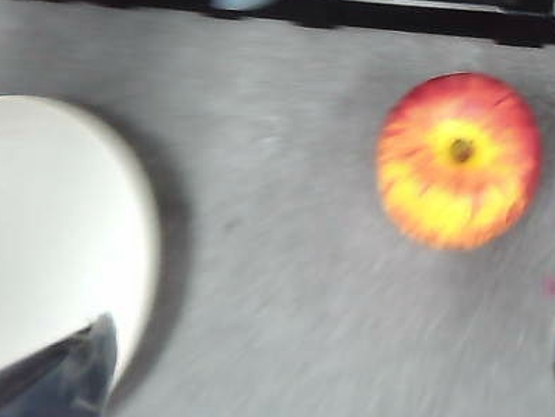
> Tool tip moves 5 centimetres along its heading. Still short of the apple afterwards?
Yes.
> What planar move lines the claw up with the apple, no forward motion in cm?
4.8 centimetres to the right and 0.6 centimetres up, roughly.
